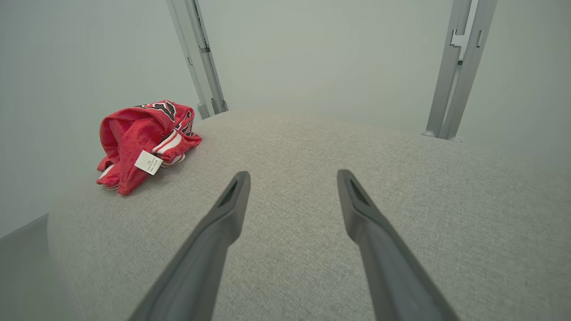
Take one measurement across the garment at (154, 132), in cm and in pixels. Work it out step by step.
Actual size ~ 22.0 cm
Endpoints: (97, 168), (192, 109)
Size in pixels = sqrt((192 - 97)**2 + (168 - 109)**2) = 112 px
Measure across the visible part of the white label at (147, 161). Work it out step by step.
Actual size ~ 3.3 cm
Endpoints: (138, 157), (158, 167)
Size in pixels = sqrt((158 - 138)**2 + (167 - 157)**2) = 22 px
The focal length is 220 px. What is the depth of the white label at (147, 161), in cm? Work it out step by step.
Distance from the camera = focal length * actual size / size in pixels = 220 * 3.3 / 22 = 33.0 cm
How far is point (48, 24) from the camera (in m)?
0.659
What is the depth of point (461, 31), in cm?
48.6
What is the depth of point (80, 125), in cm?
80.1
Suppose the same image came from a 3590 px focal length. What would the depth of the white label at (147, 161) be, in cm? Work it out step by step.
Distance from the camera = focal length * actual size / size in pixels = 3590 * 3.3 / 22 = 538.5 cm
